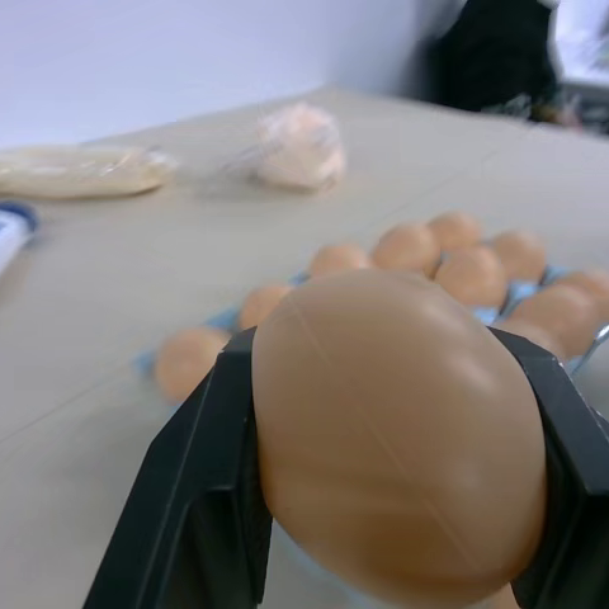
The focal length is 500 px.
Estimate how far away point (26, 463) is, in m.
0.21
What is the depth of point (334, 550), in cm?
6.3
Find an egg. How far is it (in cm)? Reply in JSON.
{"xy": [184, 358], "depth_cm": 20.6}
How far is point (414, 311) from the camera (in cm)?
6.7
